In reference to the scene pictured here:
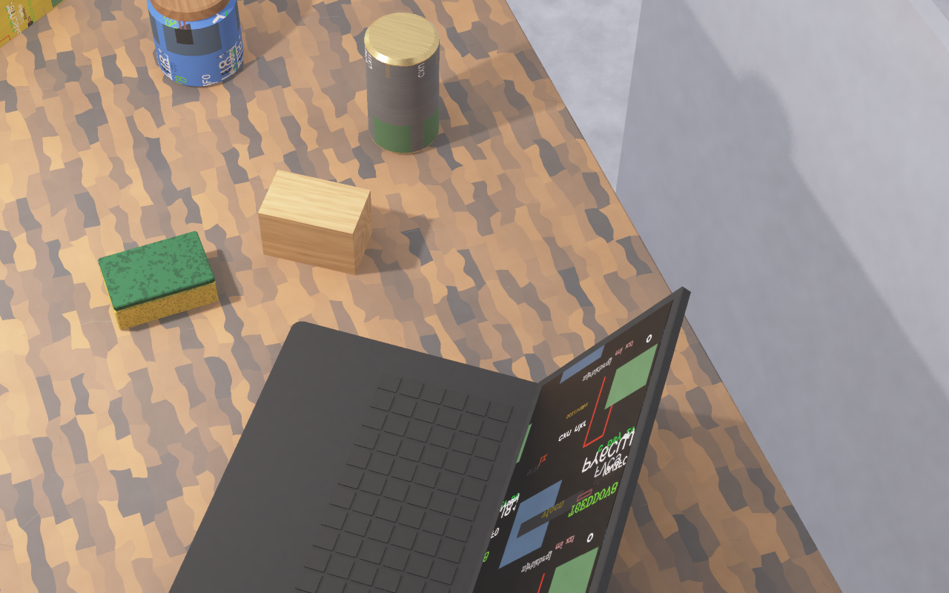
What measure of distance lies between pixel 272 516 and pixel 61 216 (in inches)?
14.76

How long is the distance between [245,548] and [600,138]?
4.724 feet

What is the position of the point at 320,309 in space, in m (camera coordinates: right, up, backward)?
(-0.132, -0.011, -1.393)

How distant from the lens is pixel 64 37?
5.199ft

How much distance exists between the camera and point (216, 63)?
5.002 feet

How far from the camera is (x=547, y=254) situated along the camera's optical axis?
1.435 m

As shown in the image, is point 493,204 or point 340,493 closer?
point 340,493

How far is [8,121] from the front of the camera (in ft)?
4.977

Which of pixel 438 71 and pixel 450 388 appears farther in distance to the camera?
pixel 438 71

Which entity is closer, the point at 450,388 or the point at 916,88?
the point at 450,388

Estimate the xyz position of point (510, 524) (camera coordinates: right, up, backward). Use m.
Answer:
(0.027, -0.172, -1.222)

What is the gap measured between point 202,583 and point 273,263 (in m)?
0.318

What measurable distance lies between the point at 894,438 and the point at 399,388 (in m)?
0.675

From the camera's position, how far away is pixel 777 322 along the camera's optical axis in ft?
6.461

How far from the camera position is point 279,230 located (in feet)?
4.576

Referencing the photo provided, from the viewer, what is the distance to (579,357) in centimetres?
128.9

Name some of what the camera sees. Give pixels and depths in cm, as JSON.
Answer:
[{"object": "can", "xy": [402, 82], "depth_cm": 142.3}, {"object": "block", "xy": [316, 222], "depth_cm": 137.8}]

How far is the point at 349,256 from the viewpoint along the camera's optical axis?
1.396 metres
